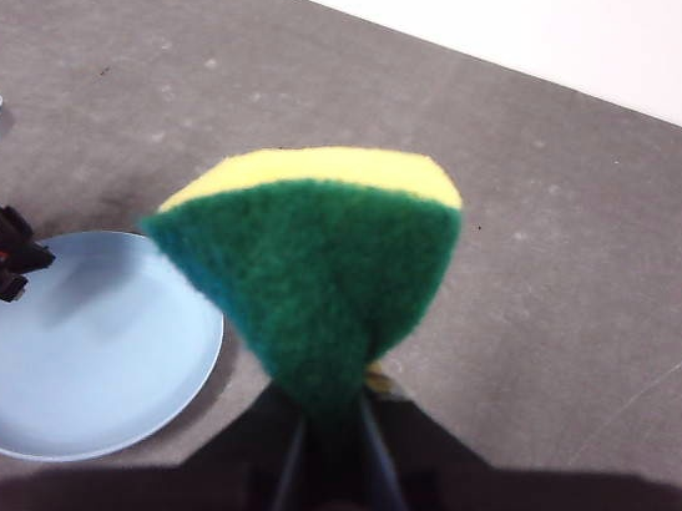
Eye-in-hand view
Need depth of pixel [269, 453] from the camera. around 8.2 cm
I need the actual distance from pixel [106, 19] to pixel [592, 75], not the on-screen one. around 61.6 cm
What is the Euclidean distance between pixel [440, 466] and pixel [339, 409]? around 2.7 cm
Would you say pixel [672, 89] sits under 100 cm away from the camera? yes
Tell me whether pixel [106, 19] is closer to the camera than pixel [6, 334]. no
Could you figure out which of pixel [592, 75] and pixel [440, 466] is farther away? pixel [592, 75]
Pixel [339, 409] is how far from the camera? around 10.3 cm
